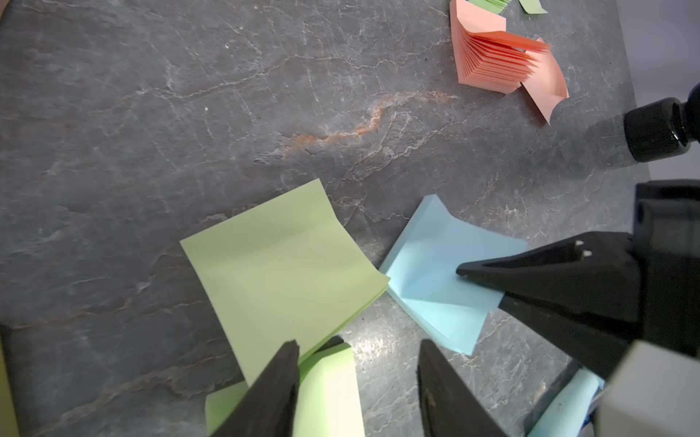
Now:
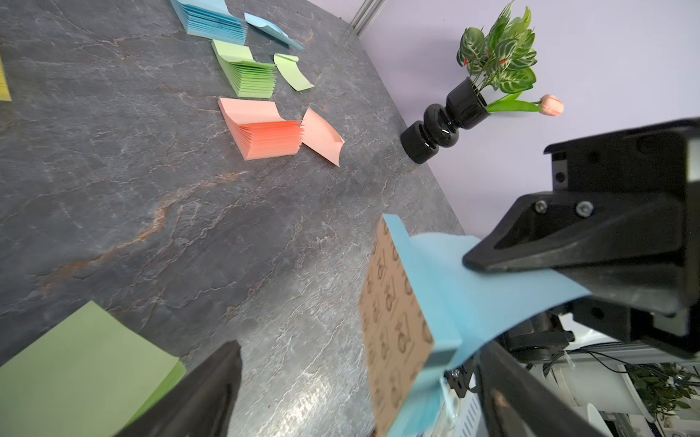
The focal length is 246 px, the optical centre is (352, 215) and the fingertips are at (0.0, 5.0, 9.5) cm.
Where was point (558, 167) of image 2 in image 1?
out of view
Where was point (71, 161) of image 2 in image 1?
[322, 28]
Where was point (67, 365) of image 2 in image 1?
[291, 233]
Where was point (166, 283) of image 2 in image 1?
[368, 190]
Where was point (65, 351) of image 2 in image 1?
[291, 219]
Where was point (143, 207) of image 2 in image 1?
[365, 100]
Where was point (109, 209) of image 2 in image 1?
[340, 92]
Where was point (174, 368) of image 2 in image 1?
[383, 288]
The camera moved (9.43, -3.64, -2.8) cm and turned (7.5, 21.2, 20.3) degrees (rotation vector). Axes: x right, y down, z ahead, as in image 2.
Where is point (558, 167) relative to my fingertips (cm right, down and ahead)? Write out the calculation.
Match in image 1: out of view, so can't triangulate
Depth: about 13.8 cm
Right of the camera: about 11.5 cm
Down from the camera: about -2.5 cm
Offset = (right, down, depth) - fingertips = (11.5, -2.5, 13.8) - (0.0, 5.0, 9.5) = (11.5, -7.5, 4.3) cm
Between the fingers? no
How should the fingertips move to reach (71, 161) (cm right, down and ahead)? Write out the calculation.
Match in image 1: (322, 28)
Lens distortion: small
With the camera's turn undone = (322, 28) rotated by (-7.5, -21.2, -20.3) degrees = (163, 87)
Shift in x = 163 - 71 = 92 px
Pixels from centre = 163 - 352 = -189 px
Depth = (focal length * move right - pixels from centre * move ahead) / shift = (246 * 9.43 - (-189) * (-2.8)) / 92 = (2319.78 - 529.2) / 92 = 1790.58 / 92 = 19.5 cm
Right of the camera: about -22.4 cm
Down from the camera: about -4.1 cm
Offset = (right, down, depth) - fingertips = (-22.4, -4.1, 19.5) - (0.0, 5.0, 9.5) = (-22.4, -9.1, 10.0) cm
Between the fingers? no
